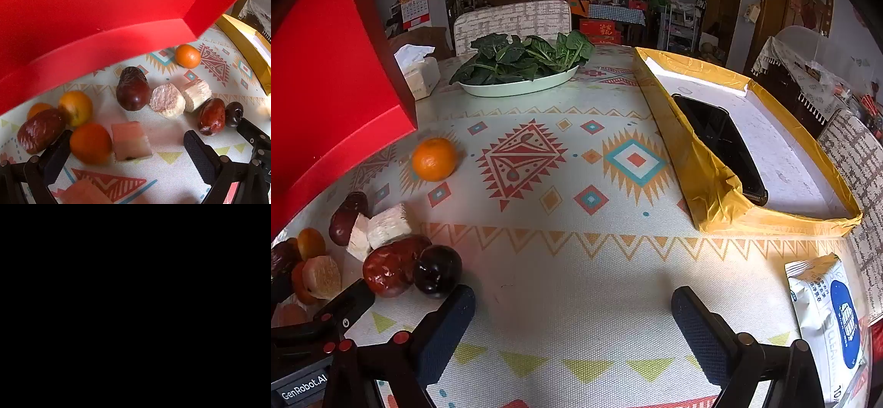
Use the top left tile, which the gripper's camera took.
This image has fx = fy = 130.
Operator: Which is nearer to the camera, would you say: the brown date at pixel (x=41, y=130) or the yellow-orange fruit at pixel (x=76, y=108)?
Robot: the brown date
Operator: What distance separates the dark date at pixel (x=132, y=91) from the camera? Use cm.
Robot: about 11.0cm
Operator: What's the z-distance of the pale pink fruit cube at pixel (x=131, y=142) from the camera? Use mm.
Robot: about 81mm
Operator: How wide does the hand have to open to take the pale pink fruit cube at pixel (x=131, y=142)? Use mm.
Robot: about 24mm
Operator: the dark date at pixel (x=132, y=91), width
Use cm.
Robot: about 3.1cm
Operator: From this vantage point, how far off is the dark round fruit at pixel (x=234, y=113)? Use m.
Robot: about 0.098m
